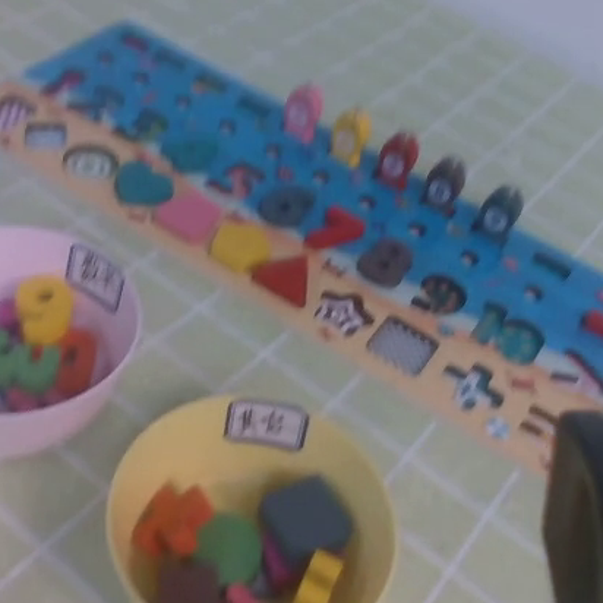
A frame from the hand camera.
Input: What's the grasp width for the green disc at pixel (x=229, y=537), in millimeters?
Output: Approx. 29 millimeters.
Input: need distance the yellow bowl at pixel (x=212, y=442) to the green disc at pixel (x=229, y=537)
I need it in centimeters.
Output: Approx. 4.8 centimeters.
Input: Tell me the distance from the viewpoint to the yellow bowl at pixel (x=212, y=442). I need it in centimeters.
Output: Approx. 42.4 centimeters.
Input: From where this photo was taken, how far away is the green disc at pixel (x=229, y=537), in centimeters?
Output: Approx. 39.7 centimeters.
